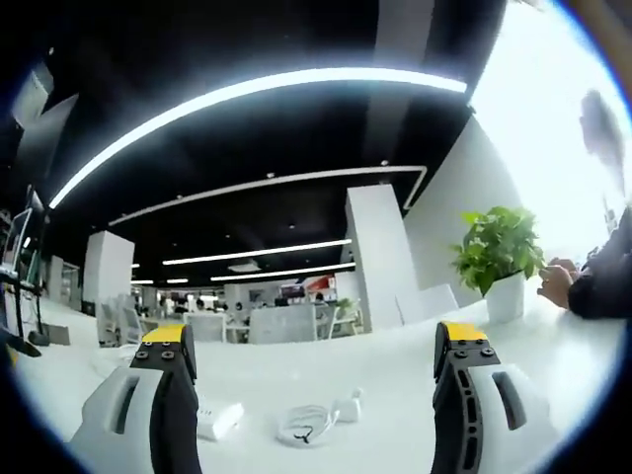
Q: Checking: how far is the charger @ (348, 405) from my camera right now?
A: 0.20 metres
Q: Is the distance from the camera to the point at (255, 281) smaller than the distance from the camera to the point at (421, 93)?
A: no
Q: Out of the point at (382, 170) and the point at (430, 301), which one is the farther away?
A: the point at (382, 170)
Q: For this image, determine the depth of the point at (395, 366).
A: 0.39 metres
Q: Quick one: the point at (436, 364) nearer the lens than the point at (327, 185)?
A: yes
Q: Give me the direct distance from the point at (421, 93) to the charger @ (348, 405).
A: 2.41 metres
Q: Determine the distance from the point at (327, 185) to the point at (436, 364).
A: 3.01 metres
